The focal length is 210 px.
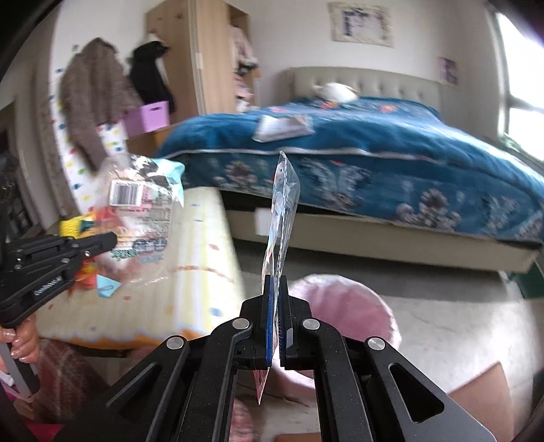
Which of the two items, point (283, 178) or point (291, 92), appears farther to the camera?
point (291, 92)

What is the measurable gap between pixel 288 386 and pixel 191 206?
0.45 m

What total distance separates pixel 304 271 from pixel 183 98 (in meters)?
1.60

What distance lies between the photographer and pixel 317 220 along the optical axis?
66.9 centimetres

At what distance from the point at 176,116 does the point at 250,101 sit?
1.06 m

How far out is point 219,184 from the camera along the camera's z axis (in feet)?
2.23

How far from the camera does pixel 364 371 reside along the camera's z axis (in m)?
0.06

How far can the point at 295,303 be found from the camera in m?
0.10

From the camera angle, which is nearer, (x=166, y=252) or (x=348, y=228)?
(x=166, y=252)

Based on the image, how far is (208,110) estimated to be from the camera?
147.6 cm

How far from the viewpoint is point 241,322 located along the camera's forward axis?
0.08m

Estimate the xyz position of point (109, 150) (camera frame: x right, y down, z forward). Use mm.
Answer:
(-1326, -646, 1198)

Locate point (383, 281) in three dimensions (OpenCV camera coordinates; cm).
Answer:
(43.8, 20.2, 74.9)

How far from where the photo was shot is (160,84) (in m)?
1.22

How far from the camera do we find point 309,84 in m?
1.88

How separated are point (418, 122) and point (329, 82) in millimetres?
1107

